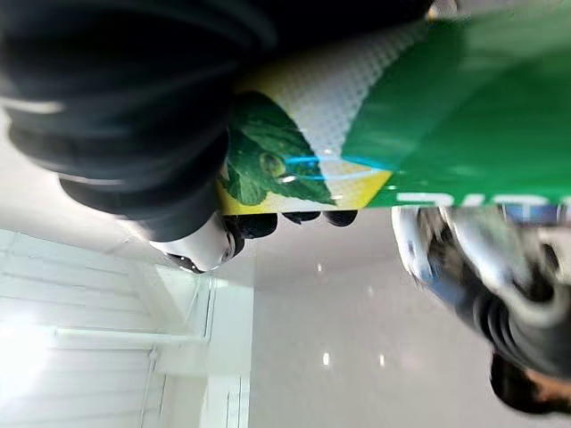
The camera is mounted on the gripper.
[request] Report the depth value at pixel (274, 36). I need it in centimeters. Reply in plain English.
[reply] Looking through the camera, pixel (274, 36) is about 6.7 cm away.
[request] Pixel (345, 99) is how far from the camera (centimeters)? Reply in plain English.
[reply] In this image, the depth of pixel (345, 99) is roughly 7.0 cm.
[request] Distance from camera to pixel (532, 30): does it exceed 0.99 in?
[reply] yes
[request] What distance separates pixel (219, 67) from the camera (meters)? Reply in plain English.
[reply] Relative to the camera, pixel (219, 67) sits at a depth of 0.063 m.
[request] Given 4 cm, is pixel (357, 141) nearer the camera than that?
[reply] no
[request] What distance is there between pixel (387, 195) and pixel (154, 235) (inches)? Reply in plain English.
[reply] Measured point to point, pixel (387, 195) and pixel (154, 235) are 2.7 in apart.
